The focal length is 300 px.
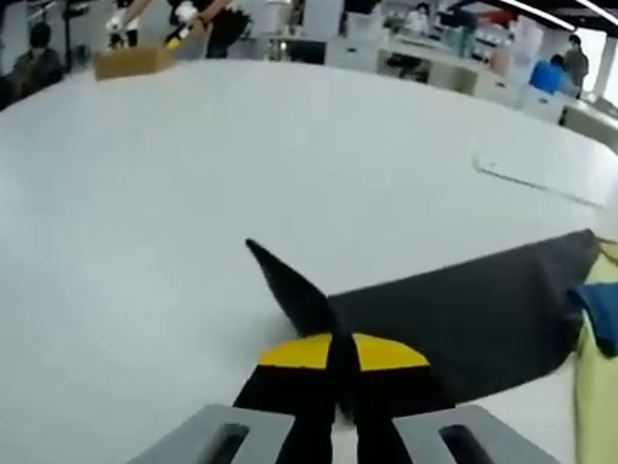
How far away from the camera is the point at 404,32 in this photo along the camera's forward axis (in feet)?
14.778

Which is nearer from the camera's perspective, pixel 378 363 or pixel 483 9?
pixel 378 363

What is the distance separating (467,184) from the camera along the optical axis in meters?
0.364

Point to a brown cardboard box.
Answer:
[136, 60]

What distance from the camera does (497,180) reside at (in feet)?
1.266

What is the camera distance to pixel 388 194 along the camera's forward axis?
335 millimetres

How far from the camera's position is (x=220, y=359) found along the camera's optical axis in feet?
0.587

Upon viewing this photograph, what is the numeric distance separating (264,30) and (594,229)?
249.5cm

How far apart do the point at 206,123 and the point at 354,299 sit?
0.406 m

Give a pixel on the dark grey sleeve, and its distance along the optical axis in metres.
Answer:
[457,321], 0.204 metres

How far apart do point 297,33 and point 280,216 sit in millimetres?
2250

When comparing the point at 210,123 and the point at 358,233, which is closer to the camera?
the point at 358,233

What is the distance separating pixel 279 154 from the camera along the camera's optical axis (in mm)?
393

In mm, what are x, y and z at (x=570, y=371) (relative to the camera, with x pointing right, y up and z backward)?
(200, -118, -153)

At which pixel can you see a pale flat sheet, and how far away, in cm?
[543,173], 42.0 cm

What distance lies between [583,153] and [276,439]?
0.960 metres

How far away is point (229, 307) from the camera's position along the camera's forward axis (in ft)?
0.691

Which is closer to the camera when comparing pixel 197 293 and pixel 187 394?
pixel 187 394

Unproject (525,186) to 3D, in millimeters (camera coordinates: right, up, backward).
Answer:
(337, 66, -382)

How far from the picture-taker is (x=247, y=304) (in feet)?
0.701
